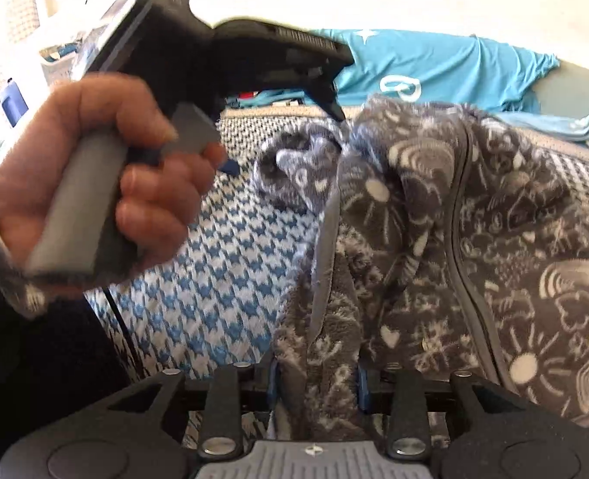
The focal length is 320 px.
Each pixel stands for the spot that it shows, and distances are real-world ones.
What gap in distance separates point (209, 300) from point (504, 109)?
21.26 inches

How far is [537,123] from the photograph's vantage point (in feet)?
1.333

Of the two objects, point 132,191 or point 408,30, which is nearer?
point 132,191

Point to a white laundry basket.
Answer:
[64,61]

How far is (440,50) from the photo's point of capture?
0.462 meters

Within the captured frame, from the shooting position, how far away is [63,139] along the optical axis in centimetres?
9.9

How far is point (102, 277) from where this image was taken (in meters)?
0.098

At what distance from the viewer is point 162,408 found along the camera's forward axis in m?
0.065

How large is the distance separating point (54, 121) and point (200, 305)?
188 millimetres

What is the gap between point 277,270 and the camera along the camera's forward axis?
272 mm

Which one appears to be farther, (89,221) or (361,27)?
(361,27)

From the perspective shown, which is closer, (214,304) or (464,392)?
(464,392)

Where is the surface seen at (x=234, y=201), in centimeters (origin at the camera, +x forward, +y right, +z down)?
(37.8, -7.1, -4.5)

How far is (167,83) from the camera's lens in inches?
5.32

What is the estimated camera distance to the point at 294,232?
313 mm

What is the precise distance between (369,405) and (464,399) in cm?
2.8

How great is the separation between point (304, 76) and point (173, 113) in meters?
0.081

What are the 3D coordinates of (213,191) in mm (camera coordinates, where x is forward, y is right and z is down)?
(387, -99, -60)
